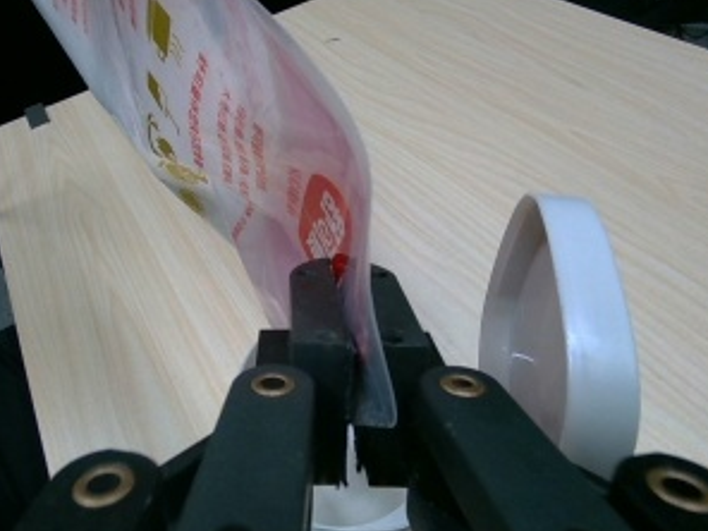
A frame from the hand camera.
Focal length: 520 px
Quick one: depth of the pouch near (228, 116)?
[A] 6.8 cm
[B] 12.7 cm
[B] 12.7 cm
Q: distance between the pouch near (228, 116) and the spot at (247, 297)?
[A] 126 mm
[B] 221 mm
[B] 221 mm
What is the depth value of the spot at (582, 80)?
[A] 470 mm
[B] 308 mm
[A] 470 mm
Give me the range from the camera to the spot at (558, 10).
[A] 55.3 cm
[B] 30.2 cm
[A] 55.3 cm
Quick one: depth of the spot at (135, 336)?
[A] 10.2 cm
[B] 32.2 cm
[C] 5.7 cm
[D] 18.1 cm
[B] 32.2 cm
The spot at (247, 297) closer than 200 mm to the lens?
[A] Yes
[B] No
[B] No
